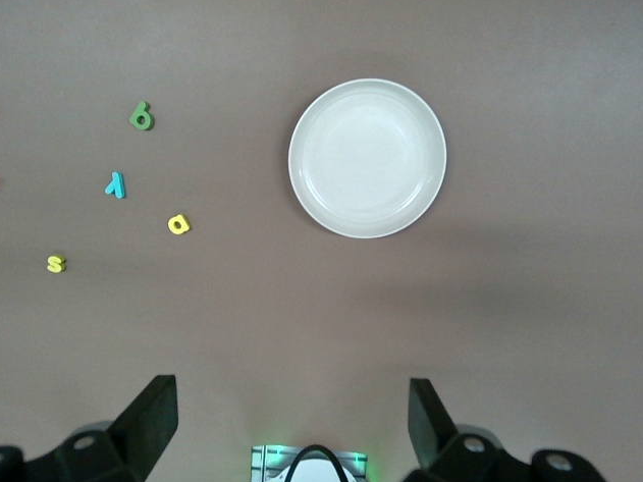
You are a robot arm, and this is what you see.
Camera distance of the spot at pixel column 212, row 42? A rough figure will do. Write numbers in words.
Four hundred eighty-one millimetres
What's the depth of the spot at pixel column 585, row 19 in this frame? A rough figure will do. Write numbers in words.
Four hundred sixty-eight millimetres
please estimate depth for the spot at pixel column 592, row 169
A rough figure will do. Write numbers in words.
Five hundred nineteen millimetres
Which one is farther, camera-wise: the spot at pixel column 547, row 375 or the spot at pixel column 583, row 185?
The spot at pixel column 547, row 375
